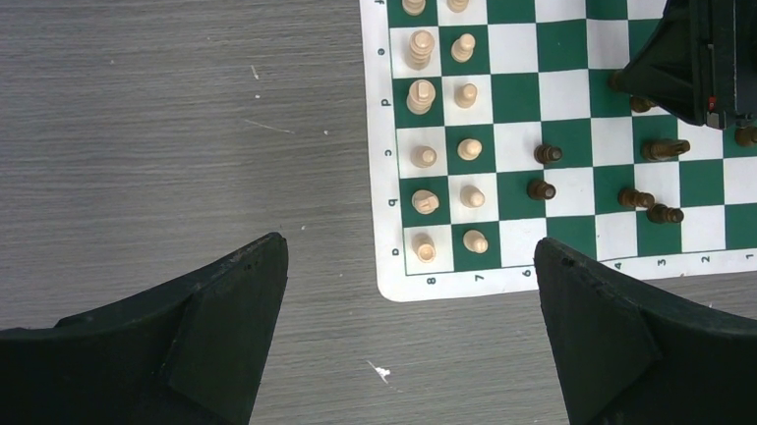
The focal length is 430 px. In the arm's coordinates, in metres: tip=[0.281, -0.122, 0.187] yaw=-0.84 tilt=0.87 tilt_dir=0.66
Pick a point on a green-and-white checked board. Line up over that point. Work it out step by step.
Green-and-white checked board: at (562, 13)
Spot straight below the gripper: (394, 213)
Offset right in the picture ≈ 0.126 m
Offset up in the picture ≈ 0.151 m
Picture right, in the arm's axes = (cos(yaw), sin(yaw)) = (cos(-0.84), sin(-0.84)) = (0.667, -0.745)
Picture up, in the arm's axes = (-sin(yaw), cos(yaw)) = (0.745, 0.667)
Move = offset right × picture right + offset up × picture up = 0.126 × (0.667, -0.745) + 0.151 × (0.745, 0.667) = (0.197, 0.007) m
Target = tip + move = (0.281, -0.122) + (0.197, 0.007) = (0.478, -0.115) m
Length of the move = √(0.197² + 0.007²) = 0.197 m
Lined up before moving (within 0.02 m)? 0.197 ≥ 0.02, so no
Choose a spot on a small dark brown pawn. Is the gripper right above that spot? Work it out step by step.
Small dark brown pawn: at (540, 188)
Spot straight below the gripper: (394, 213)
Offset right in the picture ≈ 0.107 m
Offset up in the picture ≈ 0.019 m
Picture right, in the arm's axes = (cos(yaw), sin(yaw)) = (cos(-0.84), sin(-0.84)) = (0.667, -0.745)
Picture up, in the arm's axes = (-sin(yaw), cos(yaw)) = (0.745, 0.667)
Move = offset right × picture right + offset up × picture up = 0.107 × (0.667, -0.745) + 0.019 × (0.745, 0.667) = (0.086, -0.067) m
Target = tip + move = (0.281, -0.122) + (0.086, -0.067) = (0.367, -0.189) m
Length of the move = √(0.086² + (-0.067)²) = 0.109 m
Lined up (within 0.02 m)? 0.109 ≥ 0.02, so no
